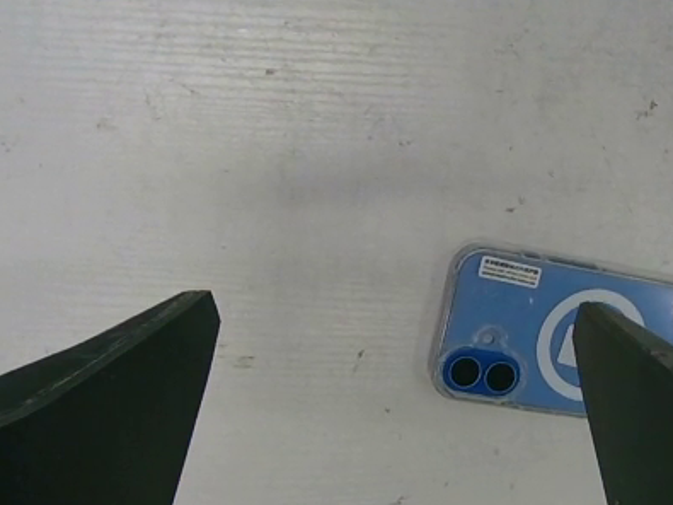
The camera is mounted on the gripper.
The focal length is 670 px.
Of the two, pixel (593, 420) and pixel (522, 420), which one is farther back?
pixel (522, 420)
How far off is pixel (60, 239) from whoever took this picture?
301 mm
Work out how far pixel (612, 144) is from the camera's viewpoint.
305 mm
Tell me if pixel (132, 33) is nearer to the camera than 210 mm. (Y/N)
N
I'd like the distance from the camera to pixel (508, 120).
300 mm
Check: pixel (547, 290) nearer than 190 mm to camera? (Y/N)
N
